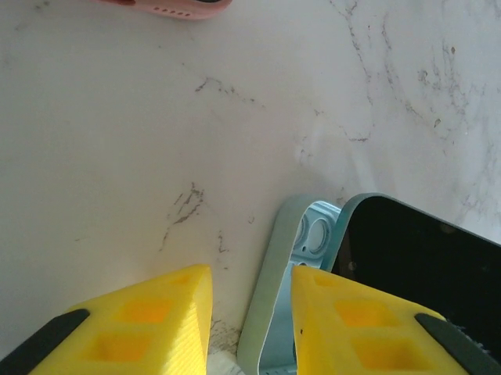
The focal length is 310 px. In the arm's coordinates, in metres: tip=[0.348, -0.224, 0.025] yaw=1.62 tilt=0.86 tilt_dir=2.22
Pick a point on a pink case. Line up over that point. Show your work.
Pink case: pixel (174, 11)
Where the gripper would land: (224, 269)
Error right in the image ≈ -0.023 m
Error up in the image ≈ 0.076 m
Image right, in the arm's axes = (cos(yaw), sin(yaw)) = (cos(1.62), sin(1.62)) = (-0.049, 0.999)
Image up, in the arm's axes = (-sin(yaw), cos(yaw)) = (-0.999, -0.049)
Move = error right × image right + error up × image up = -0.023 × (-0.049, 0.999) + 0.076 × (-0.999, -0.049) = (-0.075, -0.027) m
New position = tip + move = (0.348, -0.224) + (-0.075, -0.027) = (0.273, -0.251) m
Distance to move = √((-0.075)² + (-0.027)²) = 0.080 m
Already lined up (within 0.02 m)? 0.080 ≥ 0.02, so no
